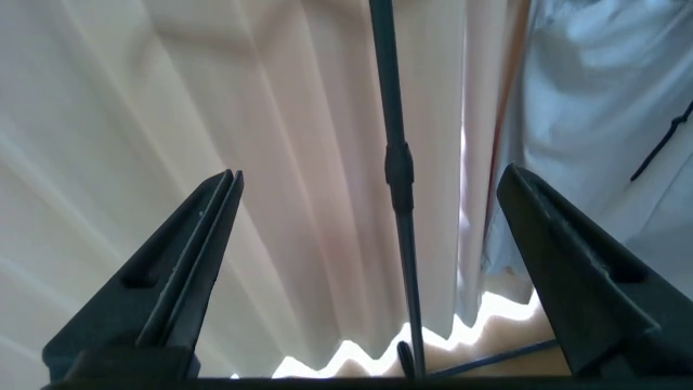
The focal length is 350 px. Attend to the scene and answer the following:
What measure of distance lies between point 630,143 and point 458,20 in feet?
0.904

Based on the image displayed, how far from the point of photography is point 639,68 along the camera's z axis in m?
0.376

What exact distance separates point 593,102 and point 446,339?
793 millimetres

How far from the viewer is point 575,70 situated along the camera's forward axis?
0.421m

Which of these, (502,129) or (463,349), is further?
(463,349)

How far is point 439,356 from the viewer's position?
1.010m

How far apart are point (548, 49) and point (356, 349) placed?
0.869 metres

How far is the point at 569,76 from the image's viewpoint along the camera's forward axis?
431 millimetres

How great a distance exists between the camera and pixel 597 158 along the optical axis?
48.3 cm

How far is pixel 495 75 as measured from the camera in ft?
1.491

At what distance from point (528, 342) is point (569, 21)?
0.890 metres

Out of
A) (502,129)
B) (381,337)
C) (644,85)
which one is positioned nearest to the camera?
(644,85)

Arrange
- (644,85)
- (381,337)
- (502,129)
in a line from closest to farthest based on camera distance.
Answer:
(644,85)
(502,129)
(381,337)

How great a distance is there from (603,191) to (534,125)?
5.53 inches

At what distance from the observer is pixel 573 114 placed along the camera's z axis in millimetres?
462

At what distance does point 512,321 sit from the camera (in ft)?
3.380

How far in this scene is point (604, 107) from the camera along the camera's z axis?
1.406 ft

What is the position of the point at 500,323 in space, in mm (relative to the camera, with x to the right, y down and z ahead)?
(466, 386, 1032)

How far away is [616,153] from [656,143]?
4.1 cm

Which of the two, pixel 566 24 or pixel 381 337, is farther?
pixel 381 337

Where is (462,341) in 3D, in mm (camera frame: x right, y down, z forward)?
(351, 437, 1024)

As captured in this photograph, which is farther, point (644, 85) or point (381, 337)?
point (381, 337)

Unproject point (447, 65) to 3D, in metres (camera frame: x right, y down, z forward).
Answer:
(0.135, -0.163, 0.452)
